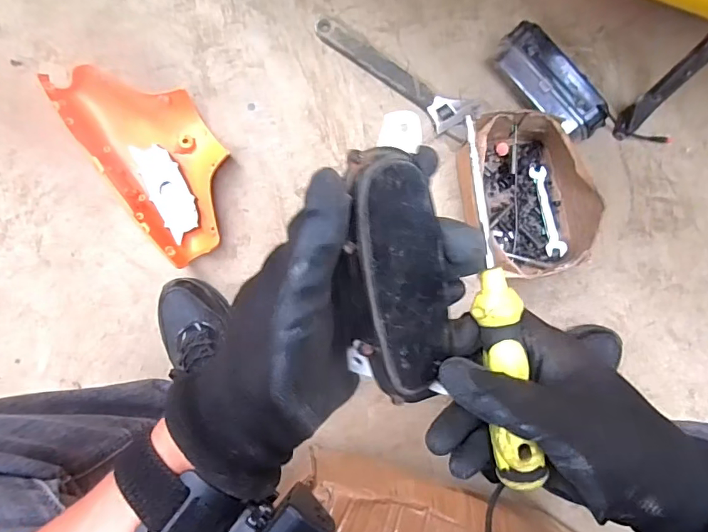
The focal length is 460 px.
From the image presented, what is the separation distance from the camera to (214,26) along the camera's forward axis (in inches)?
26.98

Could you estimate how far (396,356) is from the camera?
0.746 ft

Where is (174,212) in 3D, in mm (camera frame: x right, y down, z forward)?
(-256, -76, 652)

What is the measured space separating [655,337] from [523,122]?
377 mm

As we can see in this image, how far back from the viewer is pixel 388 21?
0.696m

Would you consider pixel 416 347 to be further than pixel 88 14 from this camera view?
No

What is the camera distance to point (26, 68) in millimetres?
671

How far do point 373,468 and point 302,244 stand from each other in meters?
0.463

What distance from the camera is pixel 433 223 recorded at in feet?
0.746

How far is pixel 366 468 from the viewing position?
563 millimetres

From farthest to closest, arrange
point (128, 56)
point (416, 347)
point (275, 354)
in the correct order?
point (128, 56)
point (416, 347)
point (275, 354)

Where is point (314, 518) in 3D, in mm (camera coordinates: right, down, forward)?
(-19, 125, 226)

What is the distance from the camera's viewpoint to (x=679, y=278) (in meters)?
0.688

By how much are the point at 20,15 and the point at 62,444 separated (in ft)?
2.200

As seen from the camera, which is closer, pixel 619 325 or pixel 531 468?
pixel 531 468

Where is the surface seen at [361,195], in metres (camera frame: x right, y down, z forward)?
(0.003, -0.031, 0.203)

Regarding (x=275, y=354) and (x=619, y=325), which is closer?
(x=275, y=354)

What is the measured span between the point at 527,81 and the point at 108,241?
650 mm

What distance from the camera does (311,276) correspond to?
0.612 feet

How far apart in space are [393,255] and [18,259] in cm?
68.6

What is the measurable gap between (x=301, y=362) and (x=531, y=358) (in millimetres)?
133

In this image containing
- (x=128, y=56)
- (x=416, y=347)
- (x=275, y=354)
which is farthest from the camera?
(x=128, y=56)

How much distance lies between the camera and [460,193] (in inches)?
26.76
